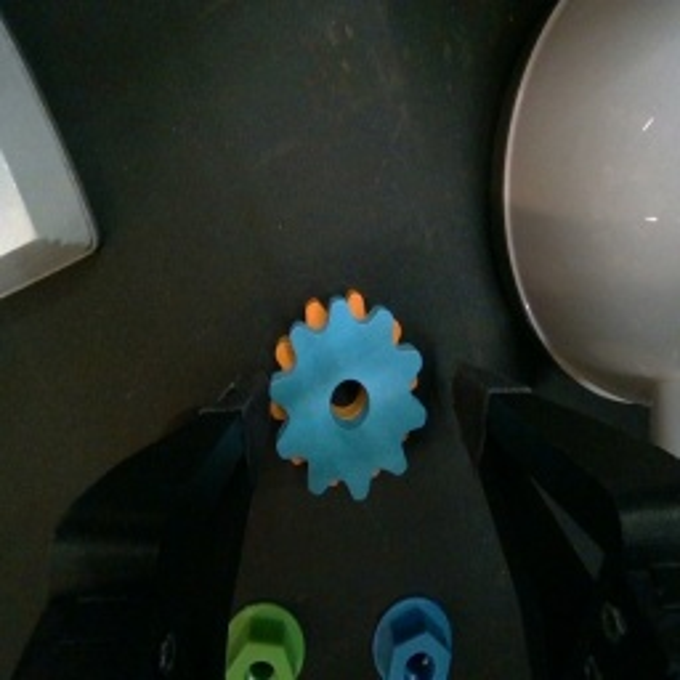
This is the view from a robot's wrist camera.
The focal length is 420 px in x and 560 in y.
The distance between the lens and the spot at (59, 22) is 136 millimetres.
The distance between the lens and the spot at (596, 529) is 78 millimetres.
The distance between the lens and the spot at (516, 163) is 135 millimetres.
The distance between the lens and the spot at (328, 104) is 146 millimetres.
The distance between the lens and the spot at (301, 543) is 164 millimetres.
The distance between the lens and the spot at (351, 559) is 167 millimetres.
